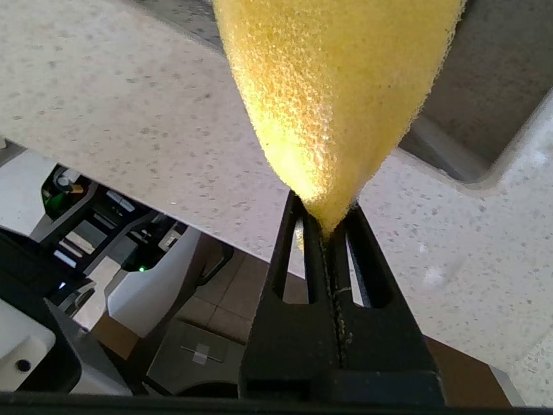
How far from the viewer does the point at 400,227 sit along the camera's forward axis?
23.0cm

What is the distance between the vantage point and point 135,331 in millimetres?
1084

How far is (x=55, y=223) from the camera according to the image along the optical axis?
83.5 cm

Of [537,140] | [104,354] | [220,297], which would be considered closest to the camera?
[537,140]

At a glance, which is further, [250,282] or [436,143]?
[250,282]

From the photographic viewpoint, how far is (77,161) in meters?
0.23

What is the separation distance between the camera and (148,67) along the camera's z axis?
0.20 m

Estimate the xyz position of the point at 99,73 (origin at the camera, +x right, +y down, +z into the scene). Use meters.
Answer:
(-0.099, -0.075, 0.208)

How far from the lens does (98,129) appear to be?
0.723 feet

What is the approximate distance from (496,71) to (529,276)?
0.475 ft

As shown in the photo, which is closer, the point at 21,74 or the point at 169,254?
the point at 21,74

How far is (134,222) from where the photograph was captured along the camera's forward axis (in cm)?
88.7

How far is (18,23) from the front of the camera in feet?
0.66

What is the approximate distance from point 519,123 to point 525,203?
0.05 meters

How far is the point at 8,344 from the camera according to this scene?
0.28 meters

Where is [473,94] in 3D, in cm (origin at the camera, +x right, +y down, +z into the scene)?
(14.8, -8.5, 27.5)

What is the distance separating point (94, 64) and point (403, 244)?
210 mm

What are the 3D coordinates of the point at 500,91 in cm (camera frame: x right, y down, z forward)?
(15.3, -7.9, 24.9)

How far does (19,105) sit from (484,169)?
0.28 m

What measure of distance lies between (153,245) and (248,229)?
82.9 centimetres

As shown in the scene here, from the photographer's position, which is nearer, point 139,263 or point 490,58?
point 490,58

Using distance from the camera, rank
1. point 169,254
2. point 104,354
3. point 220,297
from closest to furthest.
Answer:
point 104,354 → point 169,254 → point 220,297

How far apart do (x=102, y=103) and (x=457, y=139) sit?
0.24 metres
